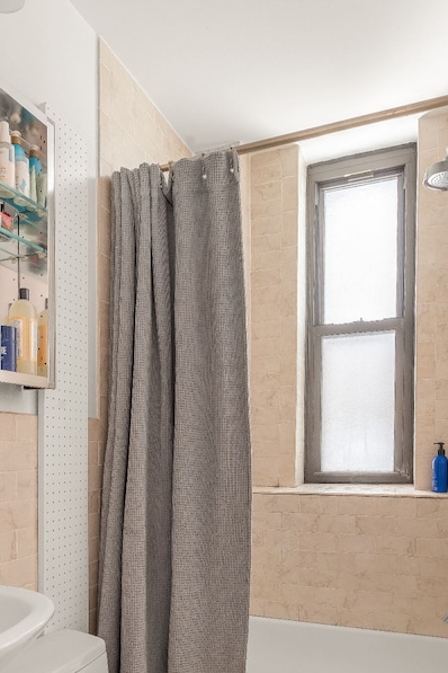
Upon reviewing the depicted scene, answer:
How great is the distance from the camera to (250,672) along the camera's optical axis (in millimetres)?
2414

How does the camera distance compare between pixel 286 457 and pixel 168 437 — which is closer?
pixel 168 437

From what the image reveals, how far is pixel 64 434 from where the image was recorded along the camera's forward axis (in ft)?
5.75

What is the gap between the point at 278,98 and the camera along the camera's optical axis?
8.48 feet

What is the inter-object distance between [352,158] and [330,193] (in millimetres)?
193

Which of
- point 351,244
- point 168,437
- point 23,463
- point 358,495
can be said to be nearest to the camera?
point 23,463

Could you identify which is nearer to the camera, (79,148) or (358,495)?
(79,148)

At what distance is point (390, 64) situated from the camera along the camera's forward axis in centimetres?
240

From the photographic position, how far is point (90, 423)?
6.26ft

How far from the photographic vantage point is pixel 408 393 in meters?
2.87

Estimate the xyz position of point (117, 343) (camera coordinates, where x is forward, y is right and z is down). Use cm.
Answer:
(193, -35, 3)

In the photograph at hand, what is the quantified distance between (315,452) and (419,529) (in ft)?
2.35

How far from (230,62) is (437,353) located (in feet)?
4.75

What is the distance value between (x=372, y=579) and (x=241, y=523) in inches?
39.1

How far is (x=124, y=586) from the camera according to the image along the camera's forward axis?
1.70m

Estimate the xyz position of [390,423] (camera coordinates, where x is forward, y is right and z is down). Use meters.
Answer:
(2.88, 0.82, 0.43)

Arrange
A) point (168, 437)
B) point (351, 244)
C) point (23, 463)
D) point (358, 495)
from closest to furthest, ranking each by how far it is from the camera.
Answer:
point (23, 463) → point (168, 437) → point (358, 495) → point (351, 244)

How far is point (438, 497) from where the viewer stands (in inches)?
93.9

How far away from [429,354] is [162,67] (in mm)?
1599

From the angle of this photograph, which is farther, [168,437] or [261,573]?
[261,573]

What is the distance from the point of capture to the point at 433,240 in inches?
106

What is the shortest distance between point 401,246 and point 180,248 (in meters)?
1.50

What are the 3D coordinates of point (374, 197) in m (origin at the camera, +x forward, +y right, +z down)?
(3.12, 0.75, -0.68)
